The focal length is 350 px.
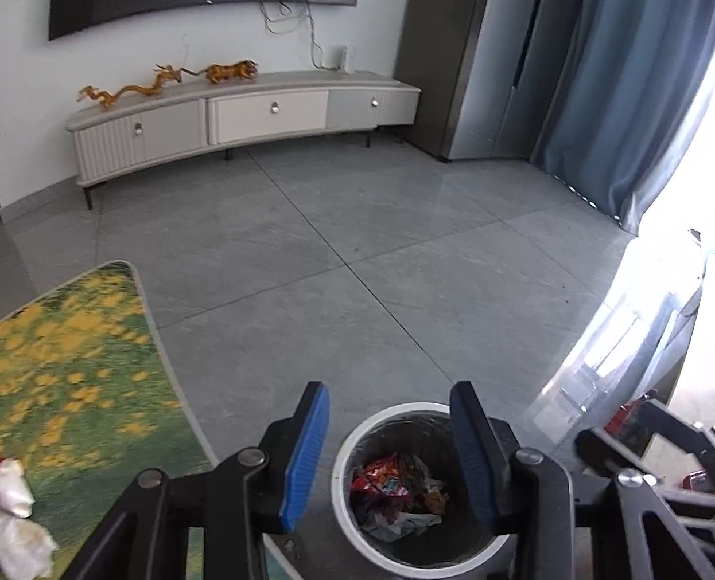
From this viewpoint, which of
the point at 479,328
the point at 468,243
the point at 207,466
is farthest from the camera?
the point at 468,243

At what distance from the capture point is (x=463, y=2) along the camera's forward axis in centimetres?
130.8

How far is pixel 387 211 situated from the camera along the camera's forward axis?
1.401 metres

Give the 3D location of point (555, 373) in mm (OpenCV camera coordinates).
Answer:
(565, 240, 877)

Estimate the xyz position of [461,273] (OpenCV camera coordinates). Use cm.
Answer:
(34.7, -5.6, 115.2)

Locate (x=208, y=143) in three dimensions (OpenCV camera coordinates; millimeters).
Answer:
(-686, -660, 1402)

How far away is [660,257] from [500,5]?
1.737m

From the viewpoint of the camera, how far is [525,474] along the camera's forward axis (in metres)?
0.069

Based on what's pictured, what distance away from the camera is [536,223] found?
5.003 ft

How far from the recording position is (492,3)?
1212 mm

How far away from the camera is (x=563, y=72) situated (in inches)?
67.41

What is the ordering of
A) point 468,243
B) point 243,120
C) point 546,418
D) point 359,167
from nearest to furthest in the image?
point 546,418, point 468,243, point 243,120, point 359,167

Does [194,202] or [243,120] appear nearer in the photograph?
[194,202]

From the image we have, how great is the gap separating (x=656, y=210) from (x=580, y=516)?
95.67 inches

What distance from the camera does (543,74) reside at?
1690 mm

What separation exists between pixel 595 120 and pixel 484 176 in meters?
0.877

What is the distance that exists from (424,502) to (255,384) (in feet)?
1.476

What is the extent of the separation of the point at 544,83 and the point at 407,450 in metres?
2.301

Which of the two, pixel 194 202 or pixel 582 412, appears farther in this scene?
pixel 194 202

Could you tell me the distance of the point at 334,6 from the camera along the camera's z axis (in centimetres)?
145.9

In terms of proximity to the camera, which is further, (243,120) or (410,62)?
(410,62)

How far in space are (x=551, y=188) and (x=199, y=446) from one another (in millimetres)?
2315

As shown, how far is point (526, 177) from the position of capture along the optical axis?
6.532ft
